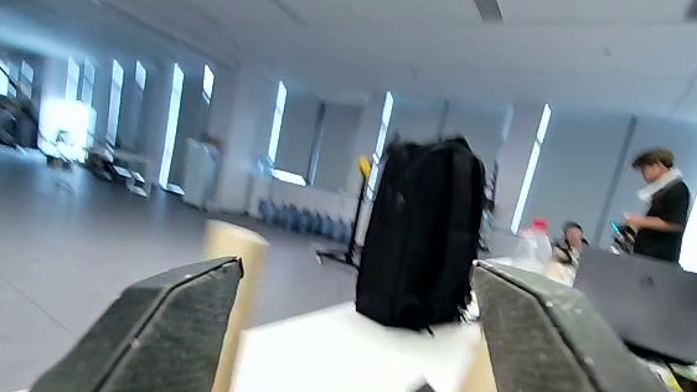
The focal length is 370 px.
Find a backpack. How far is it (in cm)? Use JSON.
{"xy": [413, 297], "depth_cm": 81.8}
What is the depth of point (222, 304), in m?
0.090
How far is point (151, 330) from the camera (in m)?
0.062
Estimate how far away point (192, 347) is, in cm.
7.5
